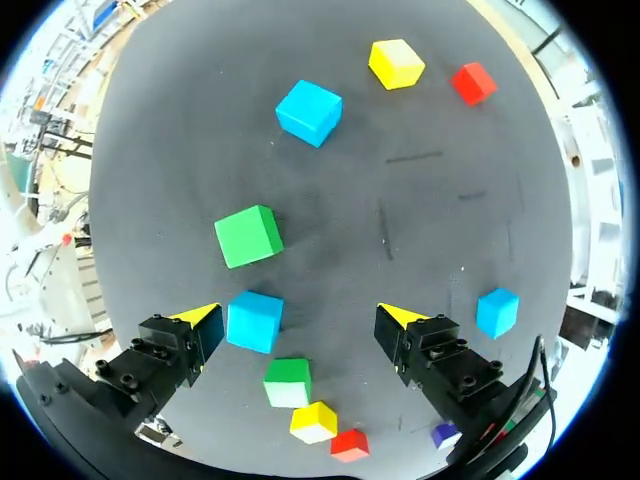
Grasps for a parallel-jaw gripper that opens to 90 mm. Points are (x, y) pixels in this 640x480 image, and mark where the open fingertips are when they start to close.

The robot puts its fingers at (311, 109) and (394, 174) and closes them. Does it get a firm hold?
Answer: No

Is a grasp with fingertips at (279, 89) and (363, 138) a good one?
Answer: Yes

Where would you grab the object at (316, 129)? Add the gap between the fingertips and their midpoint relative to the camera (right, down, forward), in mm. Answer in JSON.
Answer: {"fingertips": [[270, 103], [355, 141]], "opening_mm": 68, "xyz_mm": [4, -78, 131]}

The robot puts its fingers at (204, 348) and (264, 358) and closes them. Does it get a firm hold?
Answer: No

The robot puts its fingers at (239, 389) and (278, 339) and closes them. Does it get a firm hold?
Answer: No

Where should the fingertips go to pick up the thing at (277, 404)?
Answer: [[260, 376], [324, 376]]

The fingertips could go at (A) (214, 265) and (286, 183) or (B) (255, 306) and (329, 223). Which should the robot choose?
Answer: A

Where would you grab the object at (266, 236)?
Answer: [[239, 202], [275, 268]]

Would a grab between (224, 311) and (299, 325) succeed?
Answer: Yes

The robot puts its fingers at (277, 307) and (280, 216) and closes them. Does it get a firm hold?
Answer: No

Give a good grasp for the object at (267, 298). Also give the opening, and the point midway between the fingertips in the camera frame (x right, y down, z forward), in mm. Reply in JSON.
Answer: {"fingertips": [[227, 305], [297, 323]], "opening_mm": 53, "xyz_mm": [-32, 58, 139]}

